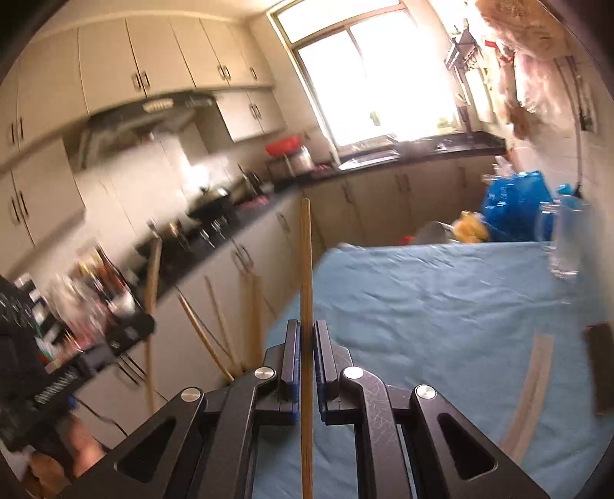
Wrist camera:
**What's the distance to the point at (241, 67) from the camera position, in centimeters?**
Roughly 134.9cm

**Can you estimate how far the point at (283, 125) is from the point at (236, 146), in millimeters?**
Roughly 522mm

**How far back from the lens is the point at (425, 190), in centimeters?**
Roughly 125.6cm

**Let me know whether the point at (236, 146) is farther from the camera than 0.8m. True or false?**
True

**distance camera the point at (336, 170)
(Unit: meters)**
Roughly 1.572m

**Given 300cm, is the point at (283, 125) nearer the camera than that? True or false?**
True

